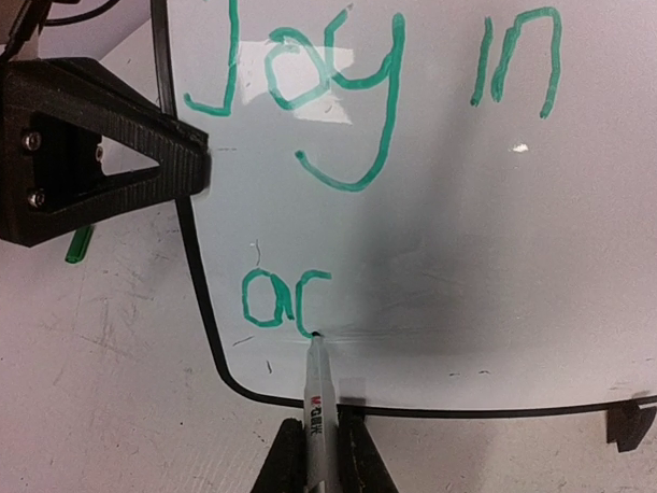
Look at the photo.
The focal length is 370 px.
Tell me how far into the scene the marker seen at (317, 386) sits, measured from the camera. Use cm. 10.3
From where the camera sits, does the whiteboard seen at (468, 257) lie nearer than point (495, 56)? nope
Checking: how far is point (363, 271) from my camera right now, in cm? 13.0
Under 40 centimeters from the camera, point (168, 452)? yep
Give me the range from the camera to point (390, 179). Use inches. 4.4
